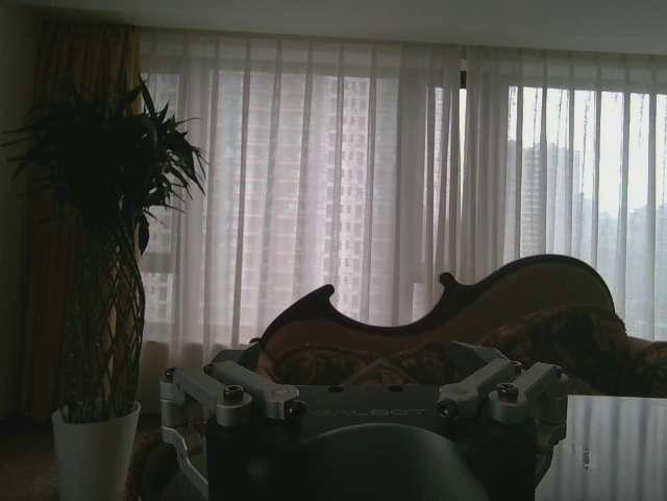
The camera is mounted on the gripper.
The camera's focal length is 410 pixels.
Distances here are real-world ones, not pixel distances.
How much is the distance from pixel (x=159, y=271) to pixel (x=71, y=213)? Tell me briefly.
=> About 0.56 meters, straight-line.
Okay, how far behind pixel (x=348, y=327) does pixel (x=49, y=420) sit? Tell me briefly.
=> Close to 0.35 meters.
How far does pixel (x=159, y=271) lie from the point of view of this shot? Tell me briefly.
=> 2.45 meters or so.
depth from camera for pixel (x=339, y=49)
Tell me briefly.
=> Around 2.46 meters.
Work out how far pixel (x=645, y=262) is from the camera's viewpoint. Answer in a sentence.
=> The camera is 2.49 meters from pixel (x=645, y=262).
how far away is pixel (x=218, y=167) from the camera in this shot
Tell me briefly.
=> Looks like 2.43 meters.
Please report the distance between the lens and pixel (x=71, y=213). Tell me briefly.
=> 2.23 meters from the camera.
